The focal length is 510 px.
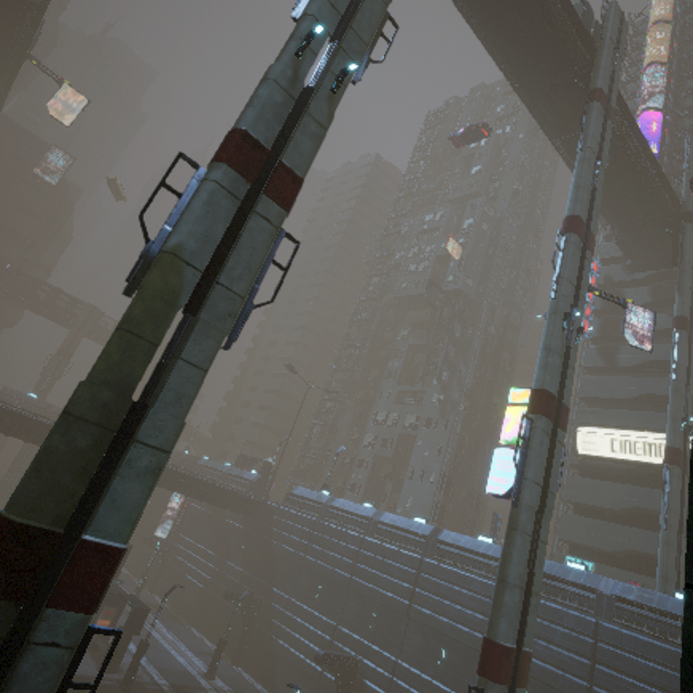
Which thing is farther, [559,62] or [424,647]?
[424,647]

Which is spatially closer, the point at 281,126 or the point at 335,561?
the point at 281,126

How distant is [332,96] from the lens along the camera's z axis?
1369 cm

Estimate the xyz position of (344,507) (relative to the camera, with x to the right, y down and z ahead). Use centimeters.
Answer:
(4, 1314, 4496)

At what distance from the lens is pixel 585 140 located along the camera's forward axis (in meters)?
25.0

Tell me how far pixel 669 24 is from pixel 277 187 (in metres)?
65.6

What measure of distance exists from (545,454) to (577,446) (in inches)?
1043

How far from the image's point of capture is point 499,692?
17752mm

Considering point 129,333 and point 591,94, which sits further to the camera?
point 591,94

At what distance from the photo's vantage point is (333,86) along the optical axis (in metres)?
13.6

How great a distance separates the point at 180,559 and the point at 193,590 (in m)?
4.98

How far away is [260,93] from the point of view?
12.3 metres

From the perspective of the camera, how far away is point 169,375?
35.6ft

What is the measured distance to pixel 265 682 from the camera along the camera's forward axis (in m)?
42.3

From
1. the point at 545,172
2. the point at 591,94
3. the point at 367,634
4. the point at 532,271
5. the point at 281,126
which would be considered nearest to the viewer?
the point at 281,126

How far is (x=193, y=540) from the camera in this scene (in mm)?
58587

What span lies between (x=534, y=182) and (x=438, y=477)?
1855 inches

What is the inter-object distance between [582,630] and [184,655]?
29.8m

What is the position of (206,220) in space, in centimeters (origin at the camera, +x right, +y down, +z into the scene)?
(-309, -286, 1126)

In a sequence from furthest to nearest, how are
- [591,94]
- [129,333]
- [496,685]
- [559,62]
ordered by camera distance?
[559,62] > [591,94] > [496,685] > [129,333]

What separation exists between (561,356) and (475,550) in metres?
18.2

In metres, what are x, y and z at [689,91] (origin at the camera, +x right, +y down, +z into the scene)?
(35.57, -26.48, 48.04)

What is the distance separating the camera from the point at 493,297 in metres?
64.7
